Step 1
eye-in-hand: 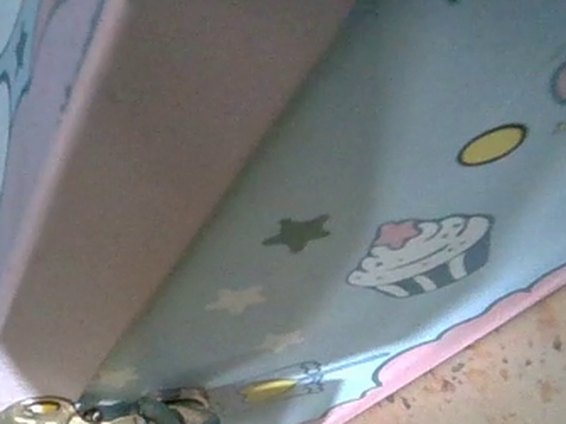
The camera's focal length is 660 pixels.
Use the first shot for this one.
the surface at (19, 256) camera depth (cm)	5.9
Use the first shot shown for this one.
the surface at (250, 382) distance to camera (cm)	9.8
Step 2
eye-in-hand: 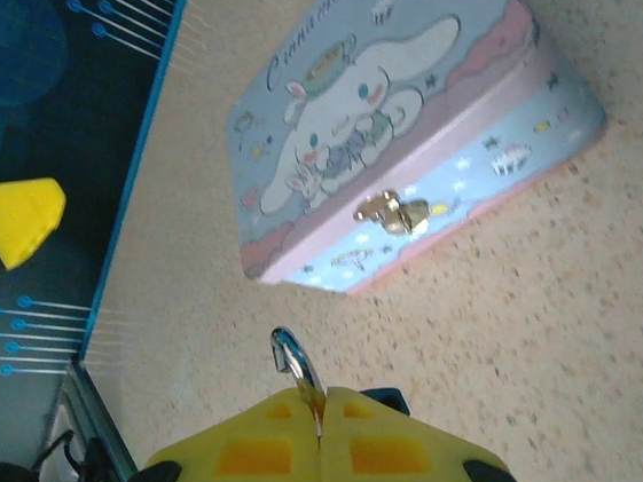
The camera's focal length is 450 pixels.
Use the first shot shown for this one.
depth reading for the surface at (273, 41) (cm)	4.8
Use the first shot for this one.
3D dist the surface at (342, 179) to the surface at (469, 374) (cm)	5.8
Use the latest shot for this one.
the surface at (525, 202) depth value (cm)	21.2
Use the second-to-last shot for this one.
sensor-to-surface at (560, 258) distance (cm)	8.9
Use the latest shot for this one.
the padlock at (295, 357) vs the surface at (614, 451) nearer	padlock at (295, 357)
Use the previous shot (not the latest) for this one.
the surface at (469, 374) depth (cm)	10.8
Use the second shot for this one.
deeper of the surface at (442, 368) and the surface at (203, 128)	surface at (203, 128)
